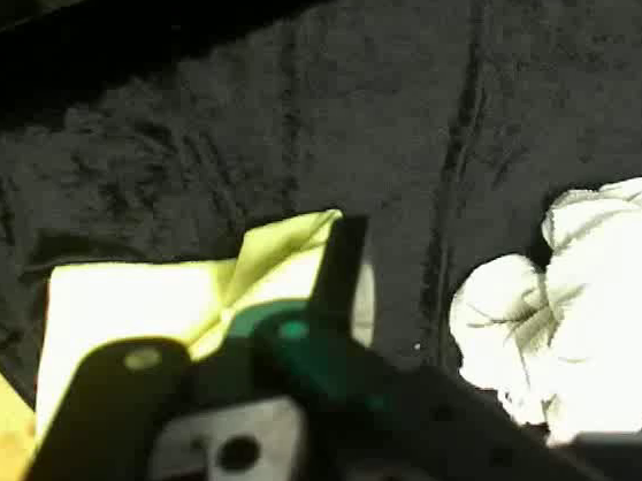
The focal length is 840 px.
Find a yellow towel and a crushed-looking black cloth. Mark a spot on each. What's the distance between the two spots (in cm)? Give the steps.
Yellow towel: pixel (119, 300), depth ~ 56.2 cm
Crushed-looking black cloth: pixel (476, 76), depth ~ 59.0 cm
Difference in the image plane ~ 28.3 cm
Depth difference = 59.0 - 56.2 = 2.8 cm
Distance = sqrt(difference in the image plane**2 + depth difference**2) = sqrt(28.3**2 + 2.8**2) = 28.4 cm
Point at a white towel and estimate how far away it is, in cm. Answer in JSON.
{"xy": [583, 337], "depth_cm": 55.8}
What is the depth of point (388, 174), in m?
0.598
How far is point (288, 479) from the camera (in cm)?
11.6
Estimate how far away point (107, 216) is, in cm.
54.7
